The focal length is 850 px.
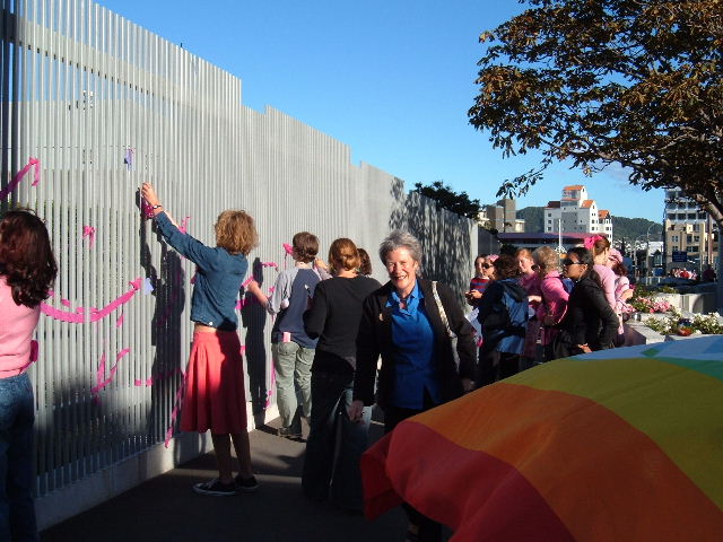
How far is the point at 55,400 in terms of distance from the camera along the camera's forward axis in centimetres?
538

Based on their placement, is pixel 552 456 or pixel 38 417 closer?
pixel 552 456

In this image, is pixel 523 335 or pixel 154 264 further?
pixel 523 335

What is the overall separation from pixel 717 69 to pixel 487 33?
4.65 metres

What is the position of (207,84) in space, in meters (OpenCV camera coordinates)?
(-1.40, -1.70, 7.71)

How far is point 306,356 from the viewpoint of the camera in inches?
325

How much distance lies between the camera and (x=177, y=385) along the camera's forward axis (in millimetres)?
7188

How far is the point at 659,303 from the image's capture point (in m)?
15.9

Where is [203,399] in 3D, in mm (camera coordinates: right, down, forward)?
(-1168, 950, 6273)

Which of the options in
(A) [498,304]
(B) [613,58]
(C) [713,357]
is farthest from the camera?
(B) [613,58]

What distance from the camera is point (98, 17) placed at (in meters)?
5.88

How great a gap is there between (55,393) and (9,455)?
1054mm

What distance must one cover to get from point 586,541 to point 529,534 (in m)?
0.12

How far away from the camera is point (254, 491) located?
6.48 m

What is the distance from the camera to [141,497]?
622cm

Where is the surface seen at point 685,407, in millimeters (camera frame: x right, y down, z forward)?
(754, 317, 1973)

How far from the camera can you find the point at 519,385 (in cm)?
239

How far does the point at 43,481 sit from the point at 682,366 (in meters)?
4.35

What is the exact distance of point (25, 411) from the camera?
436cm

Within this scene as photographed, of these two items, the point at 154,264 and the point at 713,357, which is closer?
the point at 713,357

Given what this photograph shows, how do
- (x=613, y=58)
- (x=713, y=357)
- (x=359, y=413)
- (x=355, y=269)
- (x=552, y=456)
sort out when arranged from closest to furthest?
(x=552, y=456)
(x=713, y=357)
(x=359, y=413)
(x=355, y=269)
(x=613, y=58)

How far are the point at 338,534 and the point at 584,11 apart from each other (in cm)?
1394

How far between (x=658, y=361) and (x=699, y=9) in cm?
1448
